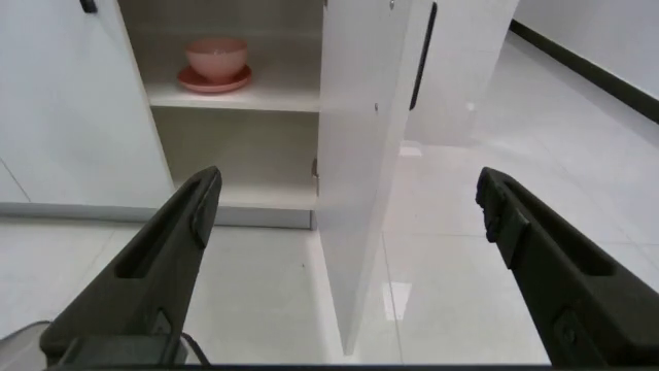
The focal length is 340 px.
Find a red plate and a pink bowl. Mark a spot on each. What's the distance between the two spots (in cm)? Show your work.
Red plate: at (191, 78), depth: about 74.7 cm
Pink bowl: at (222, 55), depth: about 70.5 cm
Offset in the image plane: about 9.2 cm
Depth offset = 74.7 - 70.5 = 4.2 cm
Total distance = sqrt(offset in the image plane^2 + depth offset^2) = sqrt(9.2^2 + 4.2^2) = 10.1 cm
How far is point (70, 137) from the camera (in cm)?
74.2
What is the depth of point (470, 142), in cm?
136.1
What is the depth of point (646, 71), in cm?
162.6
